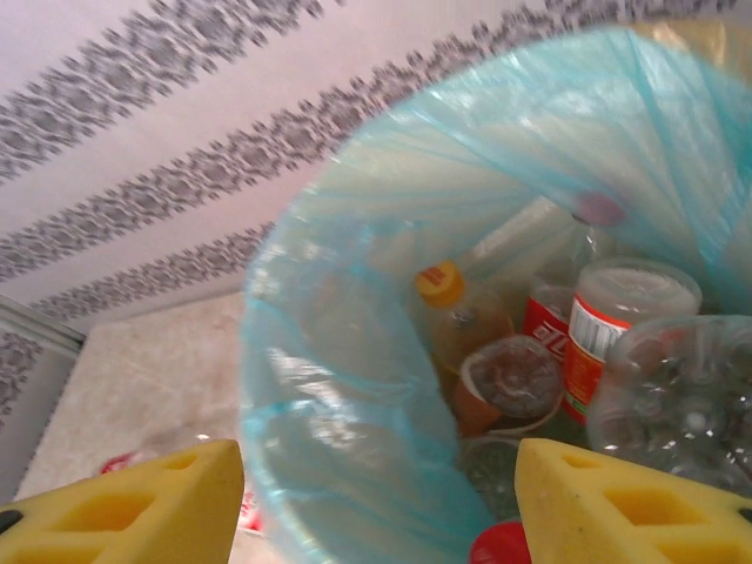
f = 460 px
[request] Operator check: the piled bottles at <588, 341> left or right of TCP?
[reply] right
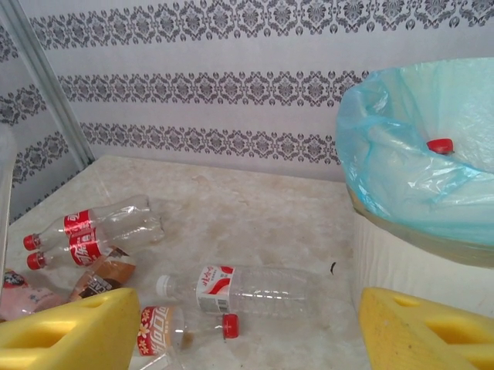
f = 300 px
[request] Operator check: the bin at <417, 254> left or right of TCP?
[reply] right
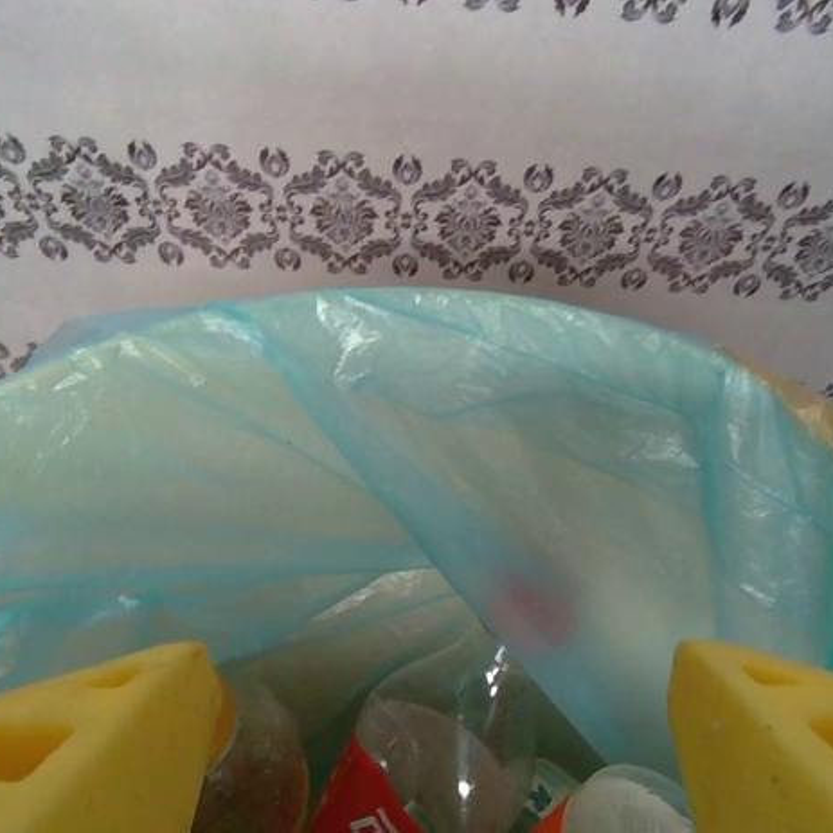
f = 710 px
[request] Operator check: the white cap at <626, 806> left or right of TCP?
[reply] right
